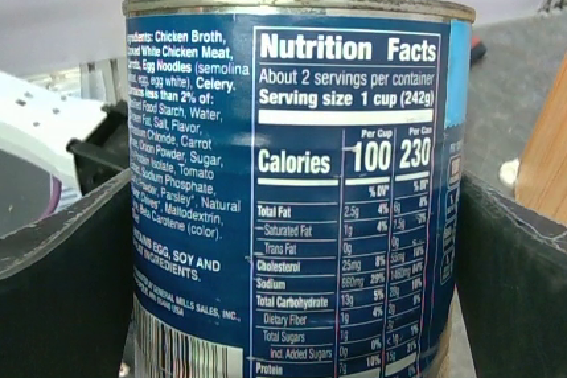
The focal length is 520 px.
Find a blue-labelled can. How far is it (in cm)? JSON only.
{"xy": [298, 115], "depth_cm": 8.9}
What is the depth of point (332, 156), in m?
0.09
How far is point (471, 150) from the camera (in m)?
0.61
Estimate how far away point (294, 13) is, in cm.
8.6
